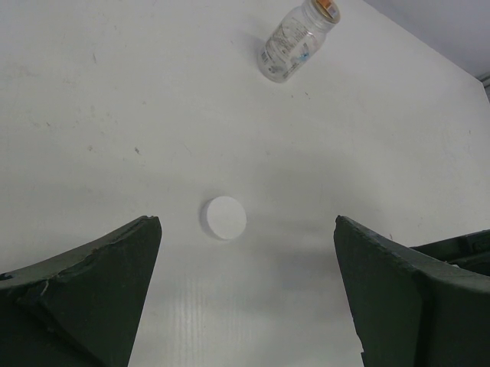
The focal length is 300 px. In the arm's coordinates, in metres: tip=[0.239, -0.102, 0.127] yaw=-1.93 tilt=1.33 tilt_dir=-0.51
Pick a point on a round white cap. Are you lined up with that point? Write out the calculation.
Round white cap: pixel (223, 215)
Where the gripper would land if it went straight down: (175, 257)
Offset right in the image ≈ 0.036 m
Offset up in the image ≈ 0.038 m
Image right, in the arm's axes = (cos(yaw), sin(yaw)) = (cos(-1.93), sin(-1.93)) = (-0.352, -0.936)
Image up, in the arm's axes = (-sin(yaw), cos(yaw)) = (0.936, -0.352)
Move = offset right · image right + offset up · image up = 0.036 · (-0.352, -0.936) + 0.038 · (0.936, -0.352) = (0.023, -0.047) m
Goal = tip + move = (0.239, -0.102) + (0.023, -0.047) = (0.262, -0.149) m
Distance to move = √(0.023² + (-0.047)²) = 0.052 m
Lined up (within 0.02 m)? 0.052 ≥ 0.02, so no
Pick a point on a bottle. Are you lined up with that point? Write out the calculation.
Bottle: pixel (300, 34)
Where the gripper would land if it went straight down: (175, 257)
Offset right in the image ≈ 0.085 m
Offset up in the image ≈ 0.224 m
Image right, in the arm's axes = (cos(yaw), sin(yaw)) = (cos(-1.93), sin(-1.93)) = (-0.352, -0.936)
Image up, in the arm's axes = (-sin(yaw), cos(yaw)) = (0.936, -0.352)
Move = offset right · image right + offset up · image up = 0.085 · (-0.352, -0.936) + 0.224 · (0.936, -0.352) = (0.180, -0.158) m
Goal = tip + move = (0.239, -0.102) + (0.180, -0.158) = (0.419, -0.260) m
Distance to move = √(0.180² + (-0.158)²) = 0.240 m
Lined up (within 0.02 m)? 0.240 ≥ 0.02, so no
